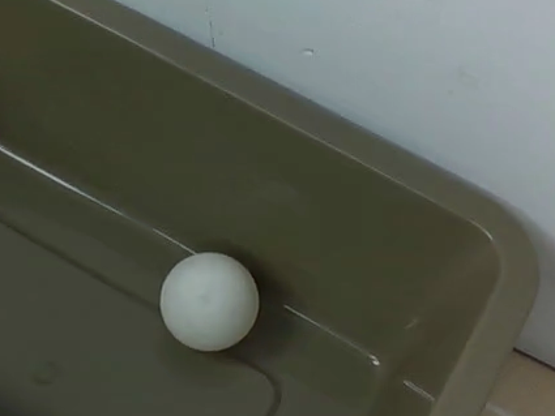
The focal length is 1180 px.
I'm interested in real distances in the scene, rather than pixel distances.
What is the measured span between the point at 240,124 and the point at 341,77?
43mm

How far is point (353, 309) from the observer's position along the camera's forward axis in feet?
1.654

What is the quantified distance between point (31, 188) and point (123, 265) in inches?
2.30

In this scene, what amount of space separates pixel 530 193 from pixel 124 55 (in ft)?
0.548

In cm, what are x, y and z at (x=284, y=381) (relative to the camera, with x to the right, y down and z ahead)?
(0.3, 7.3, 49.5)

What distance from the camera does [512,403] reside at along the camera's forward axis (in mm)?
513

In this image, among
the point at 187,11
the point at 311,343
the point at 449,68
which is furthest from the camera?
the point at 311,343

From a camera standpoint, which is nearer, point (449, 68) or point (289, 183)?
point (449, 68)

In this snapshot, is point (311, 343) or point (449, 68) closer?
point (449, 68)

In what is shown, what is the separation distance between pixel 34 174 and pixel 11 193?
15mm

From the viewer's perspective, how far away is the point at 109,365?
488 millimetres

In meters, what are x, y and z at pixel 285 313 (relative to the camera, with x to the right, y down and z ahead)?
(0.003, 0.046, 0.515)

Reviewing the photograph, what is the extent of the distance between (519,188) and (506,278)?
0.041 m

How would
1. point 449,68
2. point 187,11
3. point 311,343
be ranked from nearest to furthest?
point 449,68, point 187,11, point 311,343

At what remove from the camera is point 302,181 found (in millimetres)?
472

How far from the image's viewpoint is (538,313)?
0.504 m

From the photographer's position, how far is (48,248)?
0.517 m

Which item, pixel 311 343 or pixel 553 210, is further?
pixel 311 343

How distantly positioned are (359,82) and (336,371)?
0.126 m

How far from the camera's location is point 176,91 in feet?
1.544

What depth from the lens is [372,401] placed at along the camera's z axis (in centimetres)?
49.2

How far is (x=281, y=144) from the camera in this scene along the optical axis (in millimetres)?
464

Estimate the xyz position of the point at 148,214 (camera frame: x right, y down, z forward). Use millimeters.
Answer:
(-58, 3, 529)
